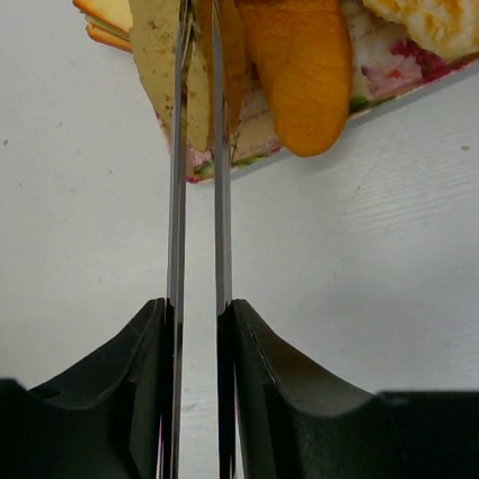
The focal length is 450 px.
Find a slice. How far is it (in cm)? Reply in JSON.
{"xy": [296, 32], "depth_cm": 26.8}
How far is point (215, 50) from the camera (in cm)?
15.9
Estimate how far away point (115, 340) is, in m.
0.103
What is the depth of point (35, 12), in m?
0.417
